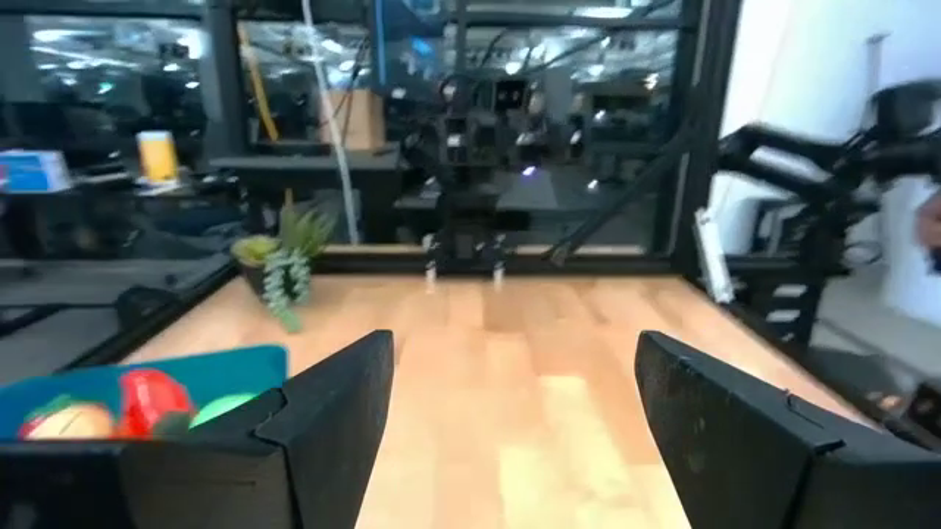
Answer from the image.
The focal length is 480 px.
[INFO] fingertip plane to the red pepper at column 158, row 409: 7 inches.
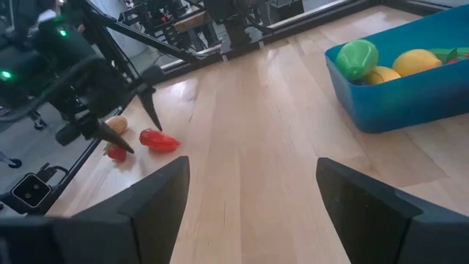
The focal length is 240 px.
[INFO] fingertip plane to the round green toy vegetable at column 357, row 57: 8 inches.
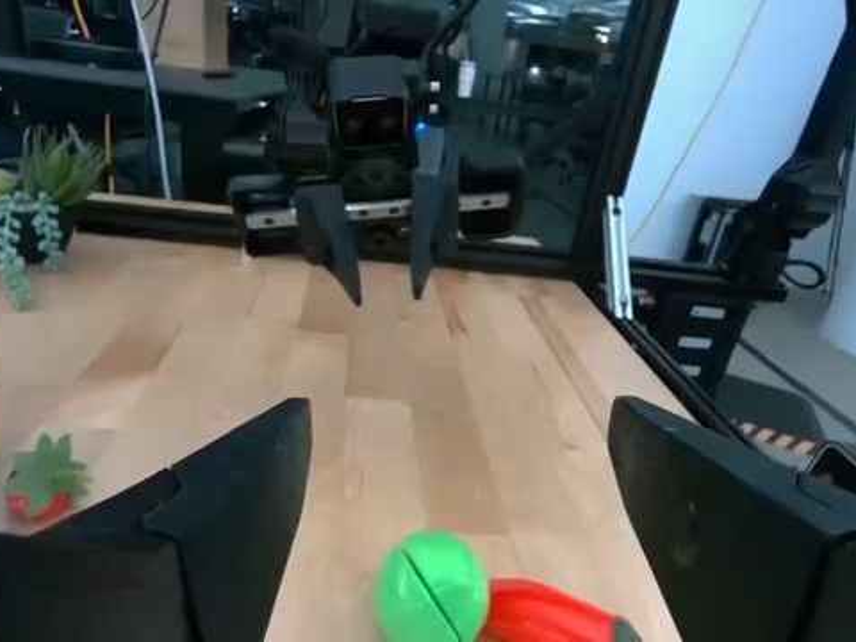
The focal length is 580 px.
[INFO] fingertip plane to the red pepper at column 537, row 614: 4 inches.
